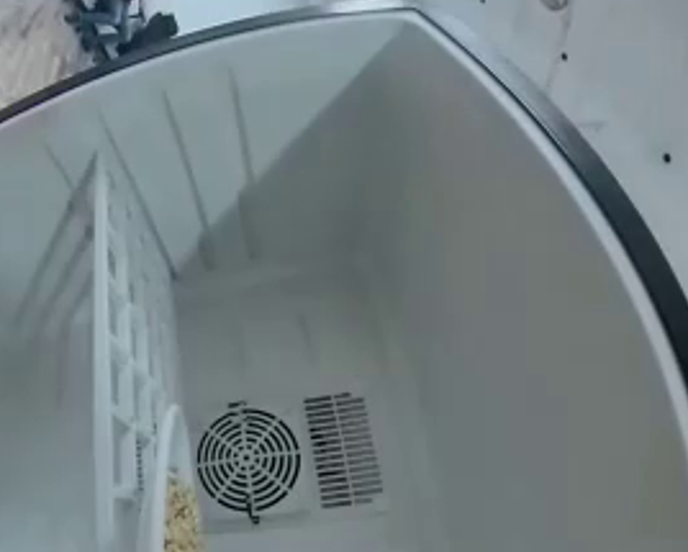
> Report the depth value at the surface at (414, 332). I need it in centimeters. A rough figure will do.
roughly 32 centimeters
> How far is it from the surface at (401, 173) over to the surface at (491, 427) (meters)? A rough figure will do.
roughly 0.17 meters
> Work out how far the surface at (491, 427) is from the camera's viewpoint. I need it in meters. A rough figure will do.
roughly 0.23 meters
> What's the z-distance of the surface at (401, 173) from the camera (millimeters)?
roughly 286 millimeters
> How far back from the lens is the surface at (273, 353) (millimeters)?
roughly 322 millimeters
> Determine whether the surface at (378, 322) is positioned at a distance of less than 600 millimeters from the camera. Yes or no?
yes
